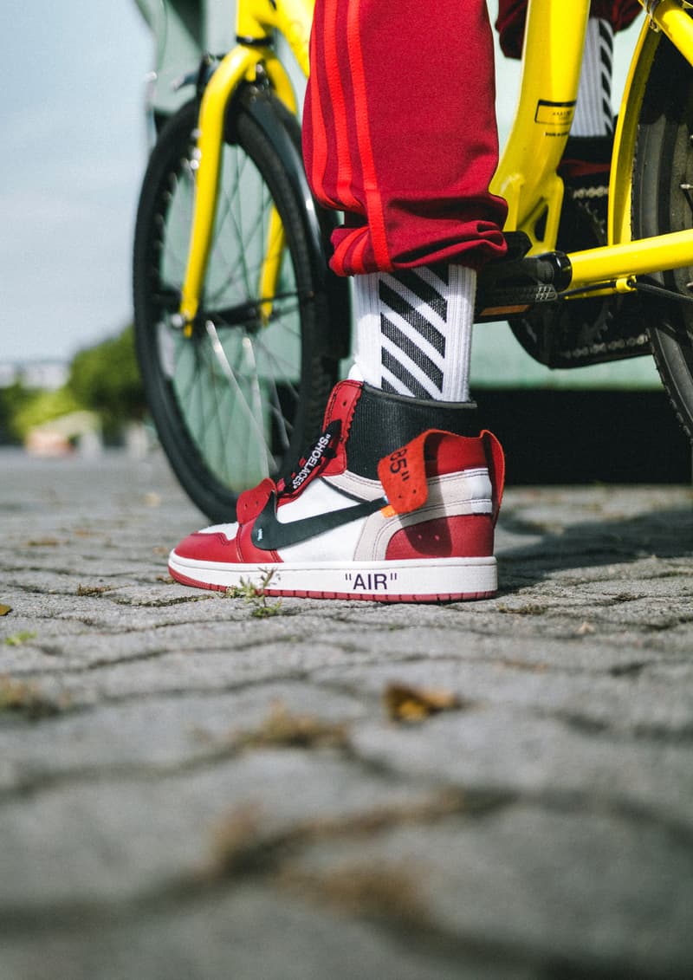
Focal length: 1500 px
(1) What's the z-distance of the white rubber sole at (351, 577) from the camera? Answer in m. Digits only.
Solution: 1.42
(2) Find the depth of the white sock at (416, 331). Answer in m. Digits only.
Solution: 1.43
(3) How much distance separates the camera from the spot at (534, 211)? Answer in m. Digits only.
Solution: 1.60
